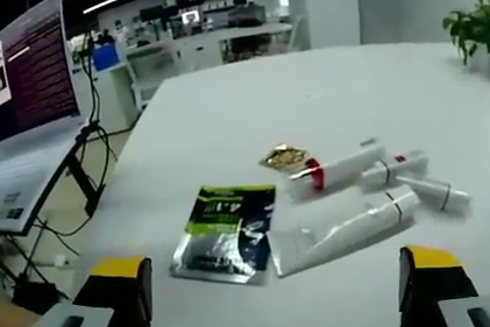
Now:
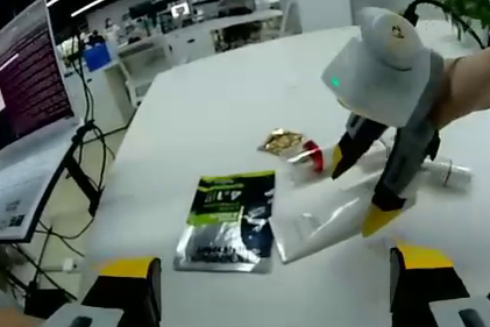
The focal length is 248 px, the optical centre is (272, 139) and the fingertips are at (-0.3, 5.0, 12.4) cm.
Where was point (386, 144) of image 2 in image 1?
[386, 166]
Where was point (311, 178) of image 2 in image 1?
[311, 196]
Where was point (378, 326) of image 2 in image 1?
out of view
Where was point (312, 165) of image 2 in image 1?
[312, 183]
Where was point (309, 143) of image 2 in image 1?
[310, 161]
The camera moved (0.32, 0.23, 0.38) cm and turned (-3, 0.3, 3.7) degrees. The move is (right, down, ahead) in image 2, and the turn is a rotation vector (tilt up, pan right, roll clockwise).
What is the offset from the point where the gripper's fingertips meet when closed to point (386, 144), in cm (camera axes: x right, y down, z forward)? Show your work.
Match in image 1: (386, 166)
Lens distortion: small
Corrected for the turn = (386, 166) rotated by (3, -0.3, -3.7) degrees = (385, 146)
Shift in y = 146 - 144 = 2 px, too small to triangulate
Depth: about 32.2 cm
Right of the camera: about 16.1 cm
Down from the camera: about 0.7 cm
Offset = (right, down, depth) - fingertips = (16.1, 0.7, 32.2) - (-0.3, 5.0, 12.4) = (16.4, -4.3, 19.8) cm
Would the fingertips close on that exact spot? no
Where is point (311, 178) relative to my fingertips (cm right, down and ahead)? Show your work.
Match in image 1: (311, 196)
Lens distortion: small
Corrected for the turn = (311, 196) rotated by (3, -0.3, -3.7) degrees = (312, 180)
Shift in y = 180 - 178 = 2 px, too small to triangulate
Depth: about 33.9 cm
Right of the camera: about 5.5 cm
Down from the camera: about 5.4 cm
Offset = (right, down, depth) - fingertips = (5.5, 5.4, 33.9) - (-0.3, 5.0, 12.4) = (5.8, 0.4, 21.5) cm
Would the fingertips close on that exact spot? no
